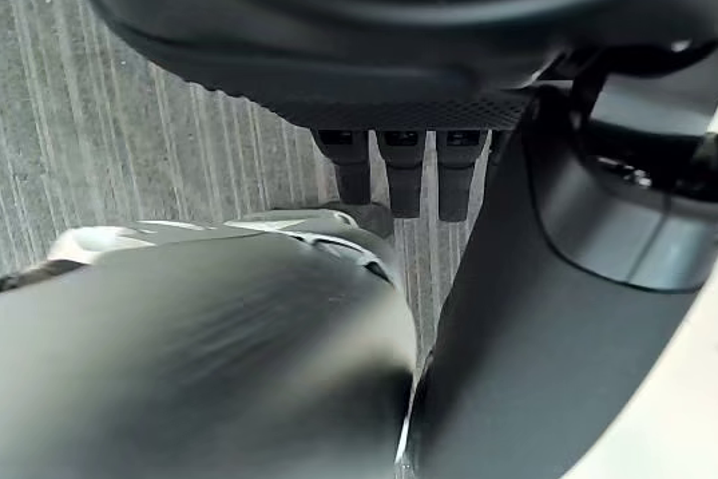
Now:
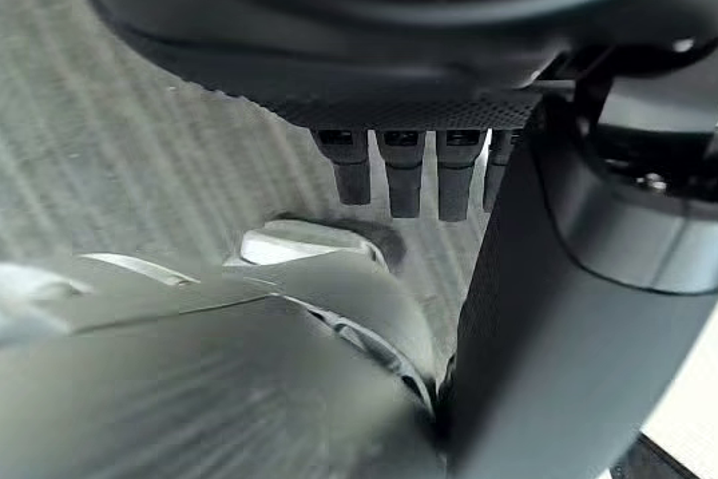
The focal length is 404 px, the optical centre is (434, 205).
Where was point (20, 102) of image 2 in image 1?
out of view
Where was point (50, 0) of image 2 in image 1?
out of view
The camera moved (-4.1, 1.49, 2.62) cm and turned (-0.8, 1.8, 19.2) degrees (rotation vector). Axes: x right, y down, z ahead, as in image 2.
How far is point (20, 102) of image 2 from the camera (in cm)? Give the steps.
Match in image 1: out of view, so can't triangulate
Depth by eye ≈ 49.8 cm
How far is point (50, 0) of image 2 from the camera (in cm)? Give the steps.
Match in image 1: out of view, so can't triangulate
Depth by eye ≈ 48.0 cm
